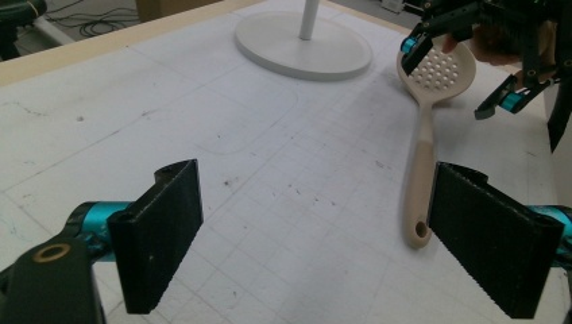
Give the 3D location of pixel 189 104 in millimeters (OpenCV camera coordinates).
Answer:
(-101, -60, 307)

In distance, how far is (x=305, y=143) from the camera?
11.38 inches

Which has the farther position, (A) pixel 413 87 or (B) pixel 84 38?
(B) pixel 84 38

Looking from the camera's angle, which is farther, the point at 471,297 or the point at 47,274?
the point at 471,297

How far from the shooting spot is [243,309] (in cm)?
17.5

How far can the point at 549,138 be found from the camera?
37.3cm

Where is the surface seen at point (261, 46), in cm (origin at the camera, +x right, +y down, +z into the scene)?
(-3.4, -15.8, 39.9)

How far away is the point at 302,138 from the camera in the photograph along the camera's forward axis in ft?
0.97

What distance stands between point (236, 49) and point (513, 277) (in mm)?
407

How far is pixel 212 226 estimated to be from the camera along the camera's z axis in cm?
21.1

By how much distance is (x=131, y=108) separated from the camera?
0.29m

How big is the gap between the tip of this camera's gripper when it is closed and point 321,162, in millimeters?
163

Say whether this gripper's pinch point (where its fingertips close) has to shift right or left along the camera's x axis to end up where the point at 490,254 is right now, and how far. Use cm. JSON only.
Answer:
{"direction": "right", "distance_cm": 4.2}

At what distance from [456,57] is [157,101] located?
38.4 centimetres

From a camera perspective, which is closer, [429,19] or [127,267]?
[127,267]

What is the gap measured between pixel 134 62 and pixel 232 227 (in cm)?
25.7

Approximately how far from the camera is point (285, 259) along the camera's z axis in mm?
201

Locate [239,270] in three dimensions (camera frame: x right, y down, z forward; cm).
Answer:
(-3.1, 7.1, 19.1)

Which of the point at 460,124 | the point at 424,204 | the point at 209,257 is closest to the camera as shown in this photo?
the point at 209,257

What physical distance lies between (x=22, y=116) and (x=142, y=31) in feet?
0.68

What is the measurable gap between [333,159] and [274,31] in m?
0.26

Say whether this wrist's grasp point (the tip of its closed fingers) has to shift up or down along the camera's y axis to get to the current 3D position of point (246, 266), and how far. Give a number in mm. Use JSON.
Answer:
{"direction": "down", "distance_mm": 62}

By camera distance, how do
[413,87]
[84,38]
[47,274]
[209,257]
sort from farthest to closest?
[84,38]
[413,87]
[209,257]
[47,274]

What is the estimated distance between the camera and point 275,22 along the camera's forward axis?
467mm

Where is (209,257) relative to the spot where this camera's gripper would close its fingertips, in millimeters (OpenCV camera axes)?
(-60, 56, 81)

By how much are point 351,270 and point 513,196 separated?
0.642 ft

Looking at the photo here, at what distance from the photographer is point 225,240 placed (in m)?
0.20
